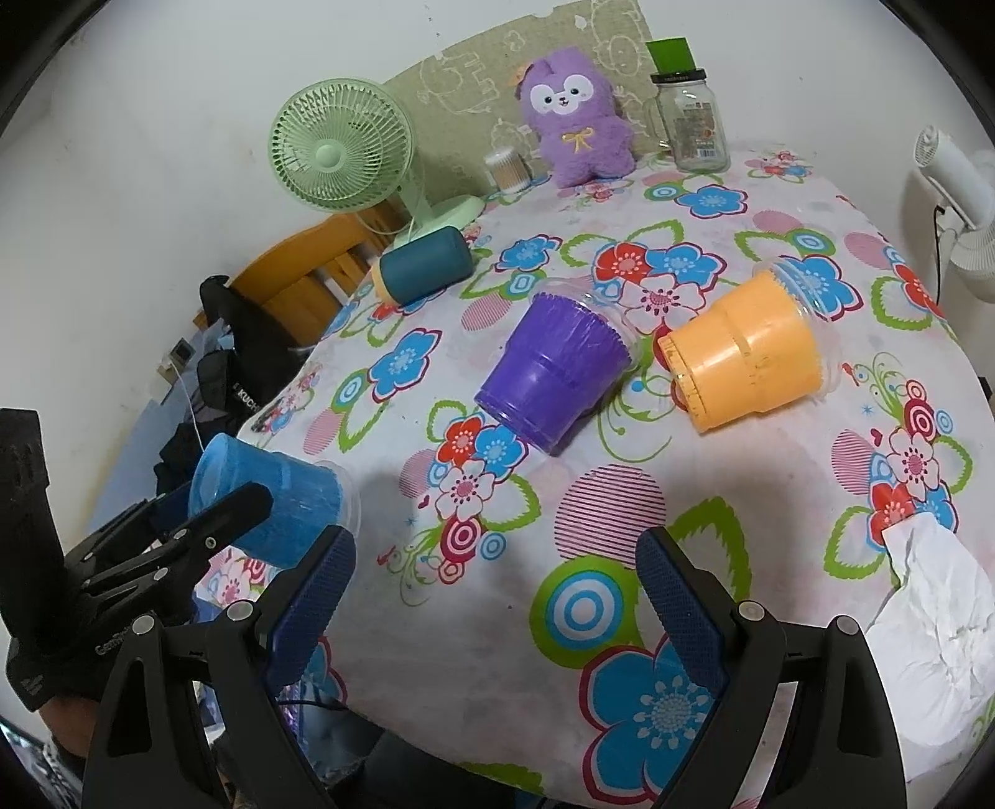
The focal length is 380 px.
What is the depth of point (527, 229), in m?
0.428
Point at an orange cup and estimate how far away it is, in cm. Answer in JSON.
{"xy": [762, 349], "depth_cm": 13.6}
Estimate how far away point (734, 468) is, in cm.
16.6
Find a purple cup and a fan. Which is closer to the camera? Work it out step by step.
Purple cup: at (564, 355), depth ~ 18.7 cm
Fan: at (340, 139), depth ~ 36.2 cm
Depths: 18.7 < 36.2
Closer: purple cup
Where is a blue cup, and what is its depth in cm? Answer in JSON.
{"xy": [312, 498], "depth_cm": 17.8}
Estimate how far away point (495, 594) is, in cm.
18.6
